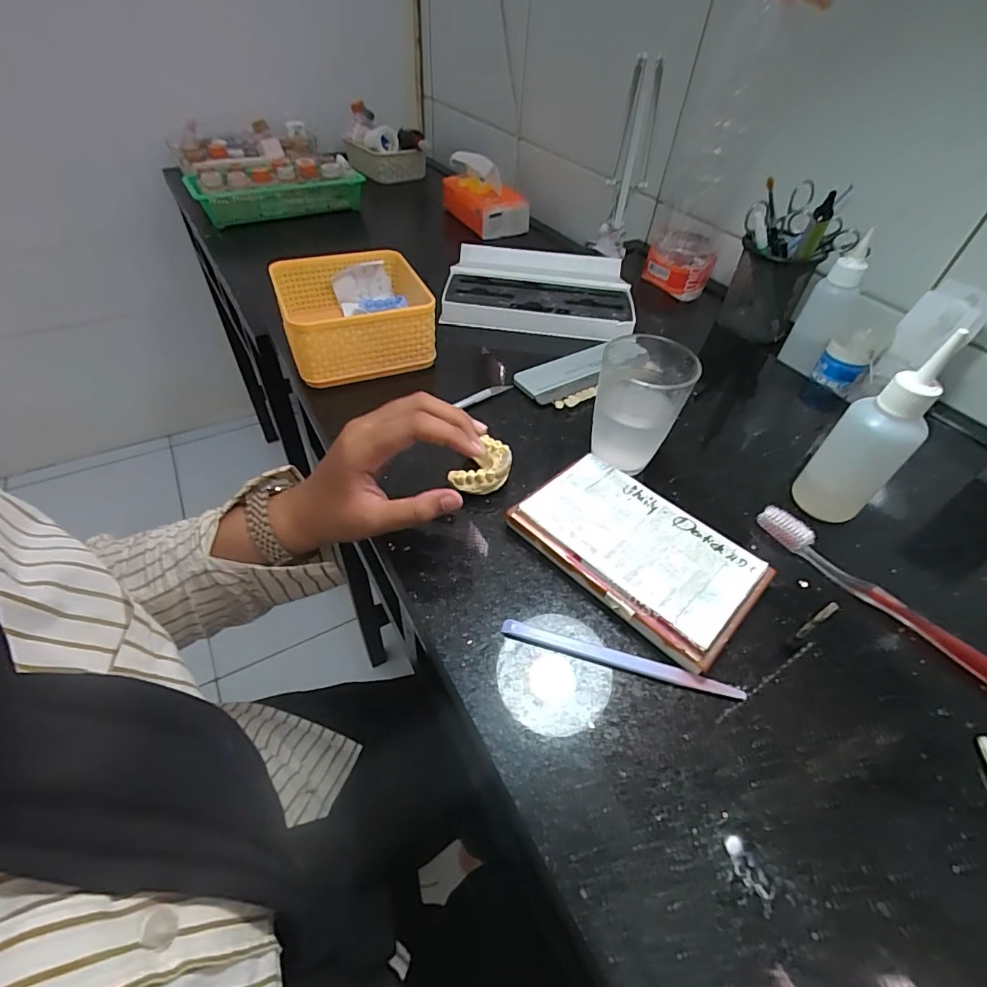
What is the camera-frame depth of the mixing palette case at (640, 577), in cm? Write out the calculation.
Opposite edges: (540, 487), (738, 627)
Physical size parallel to the image plane ≈ 16.2 cm
Size in the image = √((738 − 540)² + (627 − 487)²) = 242 px
Focal length ≈ 480 px
Distance = focal length × physical size ÷ size in the image = 480 × 16.2 ÷ 242 = 32.1 cm
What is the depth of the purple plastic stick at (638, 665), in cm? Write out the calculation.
Opposite edges: (501, 627), (746, 697)
Physical size parallel to the image plane ≈ 14.8 cm
Size in the image = √((746 − 501)² + (697 − 627)²) = 255 px
Distance = focal length × physical size ÷ size in the image = 480 × 14.8 ÷ 255 = 27.9 cm
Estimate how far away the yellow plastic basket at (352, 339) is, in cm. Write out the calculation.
Opposite edges: (280, 316), (436, 316)
Physical size parallel to the image plane ≈ 15.2 cm
Size in the image = 436 − 280 = 156 px
Distance = focal length × physical size ÷ size in the image = 480 × 15.2 ÷ 156 = 46.8 cm
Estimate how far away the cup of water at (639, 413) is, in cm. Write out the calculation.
Opposite edges: (668, 338), (603, 461)
Physical size parallel to the image plane ≈ 10.6 cm
Size in the image = √((668 − 603)² + (461 − 338)²) = 139 px
Distance = focal length × physical size ÷ size in the image = 480 × 10.6 ÷ 139 = 36.6 cm
